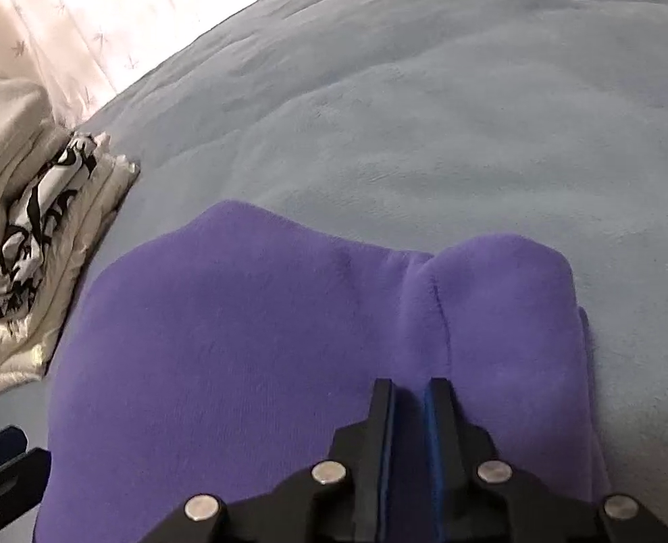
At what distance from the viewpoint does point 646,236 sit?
0.448 feet

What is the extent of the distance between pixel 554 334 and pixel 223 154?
1.155 ft

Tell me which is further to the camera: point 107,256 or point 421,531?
point 107,256

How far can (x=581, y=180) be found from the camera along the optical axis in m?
0.171

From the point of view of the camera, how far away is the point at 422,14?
37.3 centimetres

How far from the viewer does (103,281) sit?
0.490 ft

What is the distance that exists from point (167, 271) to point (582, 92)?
0.246 meters

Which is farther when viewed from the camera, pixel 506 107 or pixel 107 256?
pixel 107 256

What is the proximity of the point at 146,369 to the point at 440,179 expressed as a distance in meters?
0.173

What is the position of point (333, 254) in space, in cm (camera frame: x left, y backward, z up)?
(0.0, -14.3, 0.6)

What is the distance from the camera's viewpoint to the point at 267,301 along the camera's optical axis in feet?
0.433

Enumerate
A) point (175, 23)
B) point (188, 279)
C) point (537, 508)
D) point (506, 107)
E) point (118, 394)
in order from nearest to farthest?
point (537, 508) < point (118, 394) < point (188, 279) < point (506, 107) < point (175, 23)

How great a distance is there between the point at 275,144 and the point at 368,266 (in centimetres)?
23.1

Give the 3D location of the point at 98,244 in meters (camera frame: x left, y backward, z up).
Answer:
(0.273, -0.422, 0.032)

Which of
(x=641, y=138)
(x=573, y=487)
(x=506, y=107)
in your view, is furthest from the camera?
(x=506, y=107)

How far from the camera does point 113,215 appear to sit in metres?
0.445

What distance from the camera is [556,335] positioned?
0.096 m

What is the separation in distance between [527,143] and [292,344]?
16.9cm

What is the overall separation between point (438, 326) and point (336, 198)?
0.149 meters

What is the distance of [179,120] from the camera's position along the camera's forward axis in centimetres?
50.9

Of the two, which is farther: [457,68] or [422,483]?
[457,68]

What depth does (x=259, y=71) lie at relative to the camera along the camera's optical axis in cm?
47.1

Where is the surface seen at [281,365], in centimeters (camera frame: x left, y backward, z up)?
(1.6, -12.0, -2.7)
